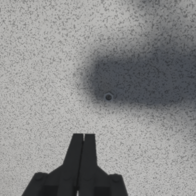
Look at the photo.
Question: Tell me how much more distant the spot at (53, 123) is than the nut located at (106, 98). (Unit: millimetres)
Answer: 38

Question: What's the camera's distance to the spot at (1, 27)? (Unit: millimetres)
Answer: 209

Question: Say how much deeper the spot at (152, 172) sits than the spot at (121, 59). (Unit: millimetres)
Answer: 51

Question: The spot at (80, 125) and the nut located at (106, 98): distance? (Unit: millimetres)
Answer: 66

Question: Depth difference? the spot at (80, 125) vs. the spot at (191, 63). (Unit: millimetres)
Answer: 62

Question: Estimate the distance that separates the spot at (186, 163) and the spot at (152, 172). (Unit: millimetres)
Answer: 52

